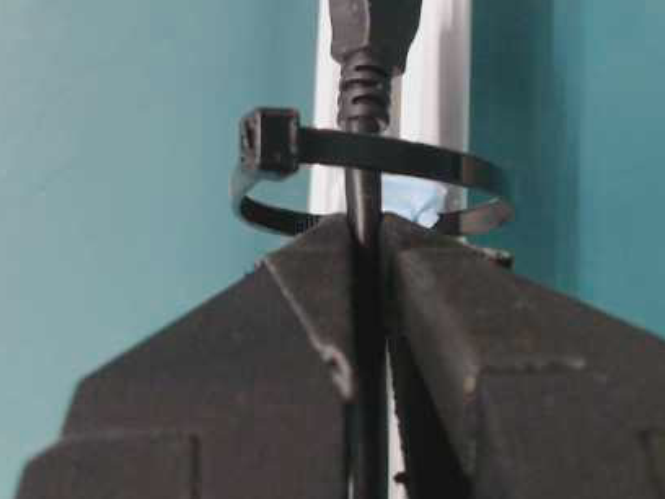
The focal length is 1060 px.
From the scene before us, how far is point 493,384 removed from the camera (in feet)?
0.266

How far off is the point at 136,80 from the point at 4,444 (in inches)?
3.26

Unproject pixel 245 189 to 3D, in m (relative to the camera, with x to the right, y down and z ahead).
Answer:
(-0.012, -0.008, 0.145)

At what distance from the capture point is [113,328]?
22.3 cm

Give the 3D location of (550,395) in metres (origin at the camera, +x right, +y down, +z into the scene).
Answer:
(0.016, 0.011, 0.079)

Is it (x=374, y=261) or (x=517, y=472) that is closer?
(x=517, y=472)

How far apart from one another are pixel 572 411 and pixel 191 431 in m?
0.027

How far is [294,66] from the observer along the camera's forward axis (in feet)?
0.767

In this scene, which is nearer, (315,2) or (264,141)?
(264,141)

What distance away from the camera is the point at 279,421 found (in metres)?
0.075

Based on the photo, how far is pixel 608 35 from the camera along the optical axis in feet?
0.769

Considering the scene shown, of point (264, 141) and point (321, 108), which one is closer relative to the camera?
point (264, 141)

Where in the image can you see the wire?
(357, 211)

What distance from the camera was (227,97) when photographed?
233mm

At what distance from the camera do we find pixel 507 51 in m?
0.234

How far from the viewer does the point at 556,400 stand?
3.10 inches

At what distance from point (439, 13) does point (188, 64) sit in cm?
6.1

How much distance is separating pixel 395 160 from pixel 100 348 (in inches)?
3.71
